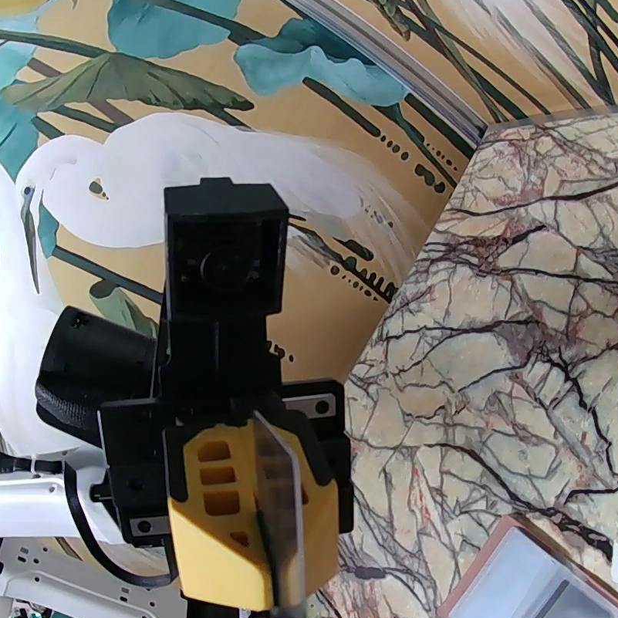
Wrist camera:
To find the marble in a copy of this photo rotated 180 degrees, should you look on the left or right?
left
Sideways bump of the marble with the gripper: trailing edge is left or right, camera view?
left
